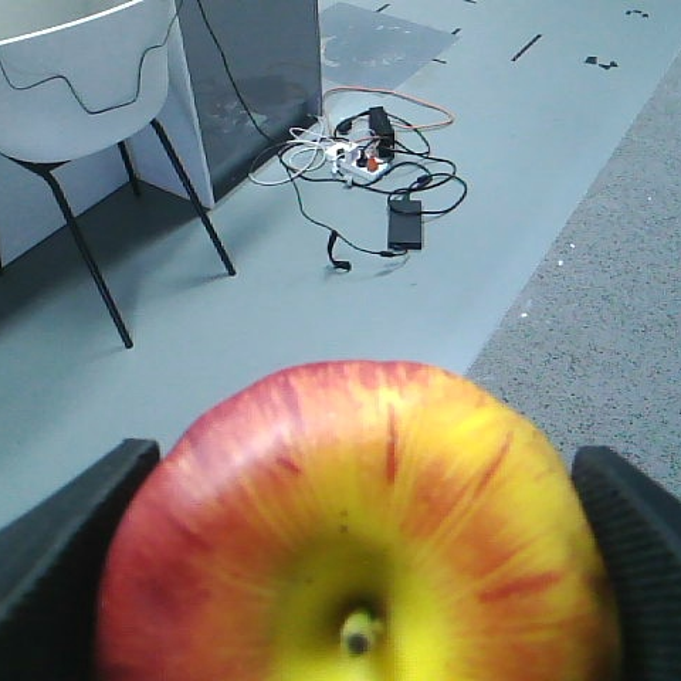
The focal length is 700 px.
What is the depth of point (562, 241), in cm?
74.4
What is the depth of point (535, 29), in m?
3.056
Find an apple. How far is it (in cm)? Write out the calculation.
Location: (361, 521)
Opposite edges: (124, 520), (585, 520)
Apparent span = 585 - 124 = 461 px
Physical span ≈ 6.2 cm
Distance from the camera = focal length * physical span / apparent span = 700 * 6.2 / 461 = 9.4 cm
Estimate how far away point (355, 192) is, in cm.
222.2
